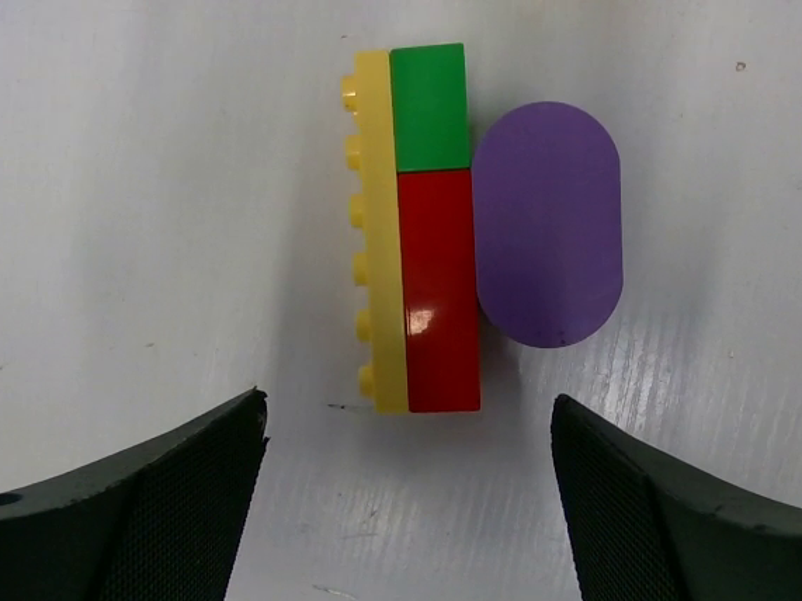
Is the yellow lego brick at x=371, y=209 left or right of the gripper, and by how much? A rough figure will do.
My estimate is 1 cm to the left.
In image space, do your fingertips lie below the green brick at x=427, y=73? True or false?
True.
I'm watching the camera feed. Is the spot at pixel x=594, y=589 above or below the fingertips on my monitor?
In the picture, the spot at pixel x=594, y=589 is below the fingertips.
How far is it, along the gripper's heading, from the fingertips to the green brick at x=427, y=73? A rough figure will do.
About 6 cm.
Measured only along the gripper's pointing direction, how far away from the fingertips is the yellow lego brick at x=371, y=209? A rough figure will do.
Looks like 4 cm.
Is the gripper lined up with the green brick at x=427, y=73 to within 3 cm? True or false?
false
